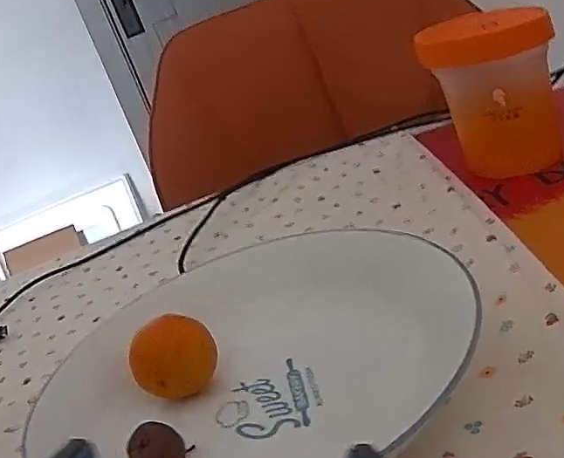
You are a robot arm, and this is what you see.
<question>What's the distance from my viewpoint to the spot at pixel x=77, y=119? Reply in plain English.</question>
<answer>Depth: 178.6 centimetres.</answer>
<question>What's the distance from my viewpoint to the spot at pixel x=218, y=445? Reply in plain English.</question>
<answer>Depth: 27.3 centimetres.</answer>
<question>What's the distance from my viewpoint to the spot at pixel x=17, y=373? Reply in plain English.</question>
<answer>Depth: 41.9 centimetres.</answer>
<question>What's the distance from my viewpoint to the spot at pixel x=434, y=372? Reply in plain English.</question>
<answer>Depth: 23.8 centimetres.</answer>
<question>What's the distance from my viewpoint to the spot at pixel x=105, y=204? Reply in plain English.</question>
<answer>Depth: 184.6 centimetres.</answer>
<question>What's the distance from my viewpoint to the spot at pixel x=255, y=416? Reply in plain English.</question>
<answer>Depth: 28.5 centimetres.</answer>
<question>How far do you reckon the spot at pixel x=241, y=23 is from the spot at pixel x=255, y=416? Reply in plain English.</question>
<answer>Just about 65.9 centimetres.</answer>
